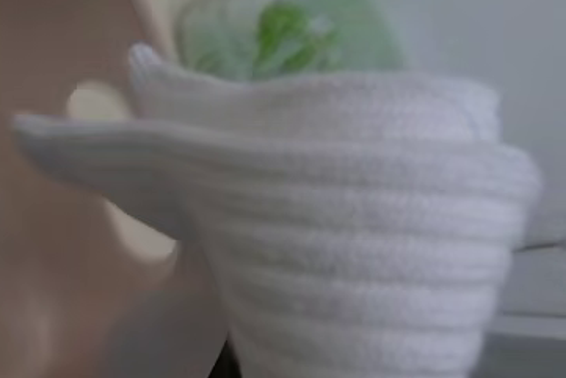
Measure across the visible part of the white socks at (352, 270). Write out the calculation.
True size ~ 3.5 cm
Edges: (234, 348), (528, 157)
Size in the image = sqrt((528 - 234)**2 + (348 - 157)**2) = 351 px
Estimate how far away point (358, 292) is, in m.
0.05
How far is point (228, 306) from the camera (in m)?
0.06
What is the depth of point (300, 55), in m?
0.36
